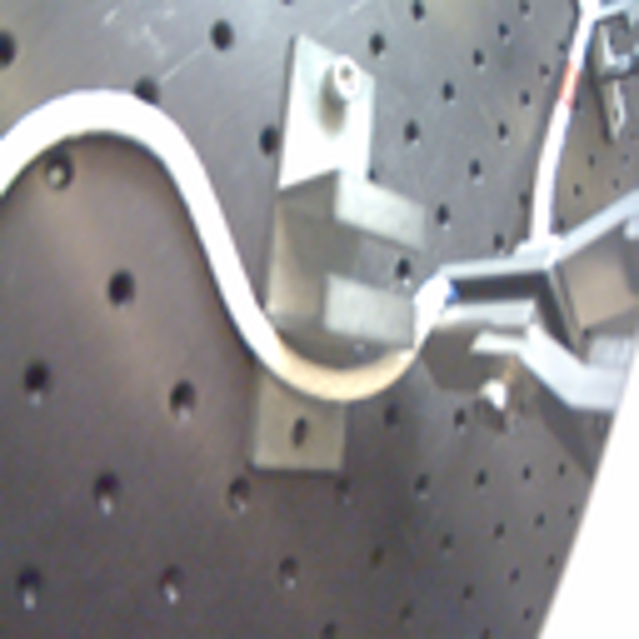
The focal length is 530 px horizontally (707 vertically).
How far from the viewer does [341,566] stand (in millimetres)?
153

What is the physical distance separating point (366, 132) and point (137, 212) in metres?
0.070

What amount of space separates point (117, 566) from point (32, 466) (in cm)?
2.7

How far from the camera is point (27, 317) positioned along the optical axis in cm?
10.0

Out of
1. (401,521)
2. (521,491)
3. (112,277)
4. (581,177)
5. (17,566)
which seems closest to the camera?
(17,566)

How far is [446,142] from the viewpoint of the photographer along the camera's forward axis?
178mm

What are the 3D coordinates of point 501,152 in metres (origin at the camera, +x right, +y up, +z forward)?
(0.071, 0.052, 0.199)

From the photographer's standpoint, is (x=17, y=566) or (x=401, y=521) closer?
(x=17, y=566)

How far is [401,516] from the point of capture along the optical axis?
0.168m

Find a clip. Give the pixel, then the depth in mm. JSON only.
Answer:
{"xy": [336, 257], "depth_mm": 142}

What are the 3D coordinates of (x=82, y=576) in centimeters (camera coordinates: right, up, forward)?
(-5.6, -4.4, 10.7)

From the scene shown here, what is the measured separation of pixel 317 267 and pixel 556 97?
0.162 metres

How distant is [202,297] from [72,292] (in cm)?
3.2

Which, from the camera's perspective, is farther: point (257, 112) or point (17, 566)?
point (257, 112)

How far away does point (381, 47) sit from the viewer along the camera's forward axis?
0.532 ft

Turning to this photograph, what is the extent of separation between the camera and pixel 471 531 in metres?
0.192

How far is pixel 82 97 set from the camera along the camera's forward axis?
10.1 centimetres

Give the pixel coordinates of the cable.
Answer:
[182, 157]

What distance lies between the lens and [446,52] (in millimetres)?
180
